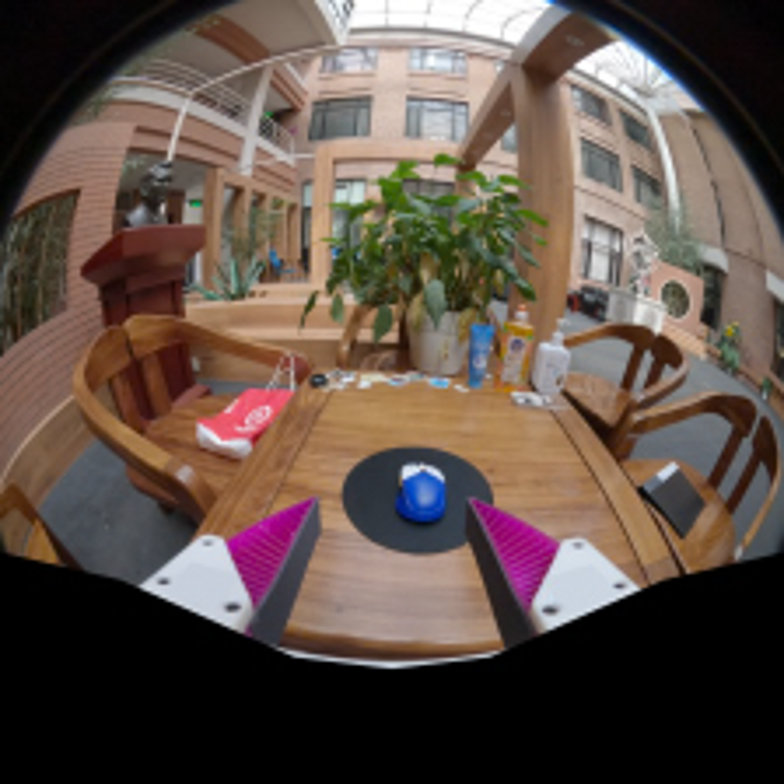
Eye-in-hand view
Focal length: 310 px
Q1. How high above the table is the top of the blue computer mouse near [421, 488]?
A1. Approx. 47 millimeters.

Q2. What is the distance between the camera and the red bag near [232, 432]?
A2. Approx. 713 millimeters.

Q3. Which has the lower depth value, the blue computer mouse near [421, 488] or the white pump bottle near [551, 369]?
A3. The blue computer mouse.

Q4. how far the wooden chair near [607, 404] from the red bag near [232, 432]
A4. Approx. 1373 millimeters.

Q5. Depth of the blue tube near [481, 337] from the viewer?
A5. Approx. 712 millimeters.

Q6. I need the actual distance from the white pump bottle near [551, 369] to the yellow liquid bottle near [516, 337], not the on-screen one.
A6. Approx. 134 millimeters.

